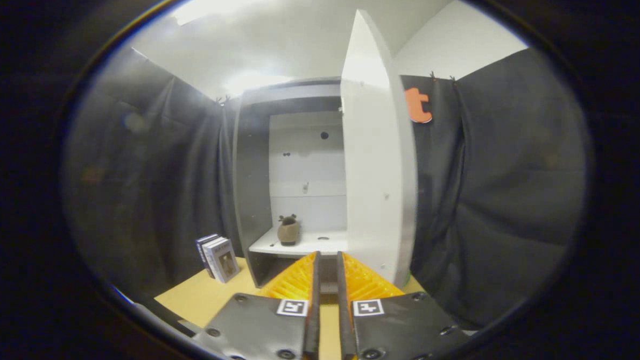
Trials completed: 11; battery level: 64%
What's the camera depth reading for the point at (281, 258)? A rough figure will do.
about 81 centimeters
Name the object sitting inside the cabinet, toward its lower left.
A small potted plant
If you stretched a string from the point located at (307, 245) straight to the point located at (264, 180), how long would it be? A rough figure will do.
about 37 centimeters
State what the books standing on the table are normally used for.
They are normally used for reading.
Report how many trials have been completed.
11 trials
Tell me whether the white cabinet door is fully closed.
No, it's open.
